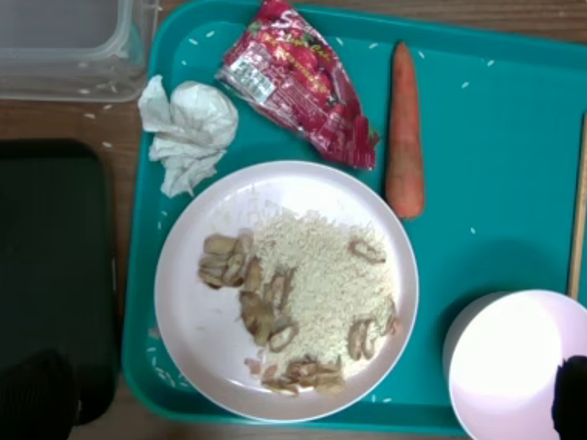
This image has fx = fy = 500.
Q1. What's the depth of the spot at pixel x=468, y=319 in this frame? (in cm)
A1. The depth is 35.1 cm.

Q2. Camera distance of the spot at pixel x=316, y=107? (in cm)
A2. 35.0 cm from the camera.

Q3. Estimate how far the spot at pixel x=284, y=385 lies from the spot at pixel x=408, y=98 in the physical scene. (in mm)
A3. About 227 mm.

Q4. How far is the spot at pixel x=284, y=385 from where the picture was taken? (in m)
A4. Looks like 0.373 m.

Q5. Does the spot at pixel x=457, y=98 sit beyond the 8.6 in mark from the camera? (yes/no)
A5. yes

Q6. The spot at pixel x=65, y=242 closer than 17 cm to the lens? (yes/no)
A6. no

